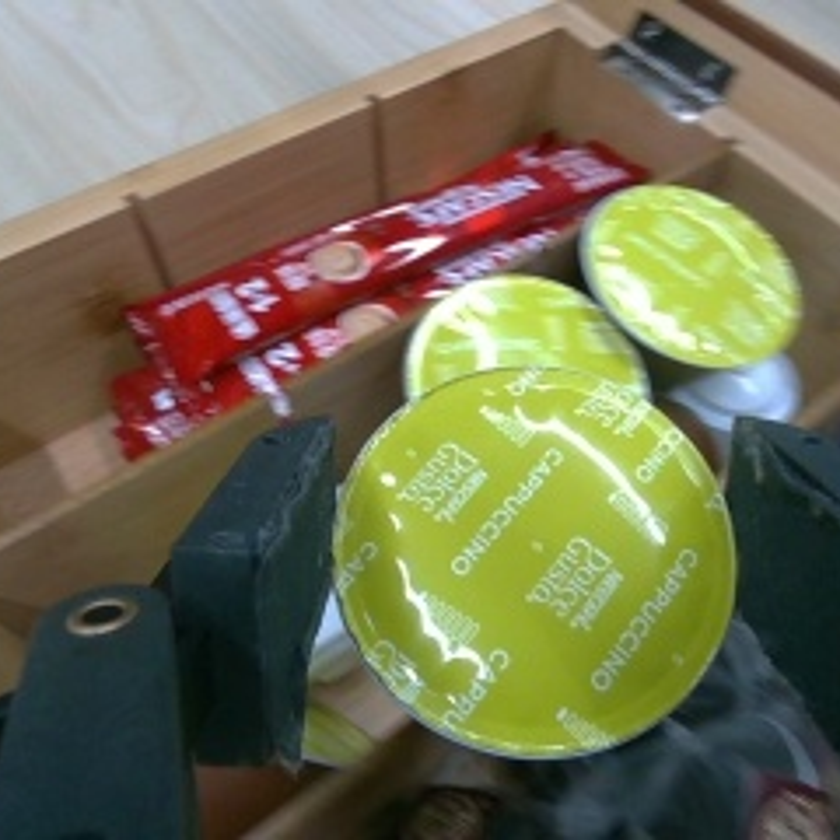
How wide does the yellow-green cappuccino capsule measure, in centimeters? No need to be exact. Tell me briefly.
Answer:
5 centimetres, roughly.
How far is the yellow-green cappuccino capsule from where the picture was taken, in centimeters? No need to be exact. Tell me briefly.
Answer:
Approximately 9 centimetres.
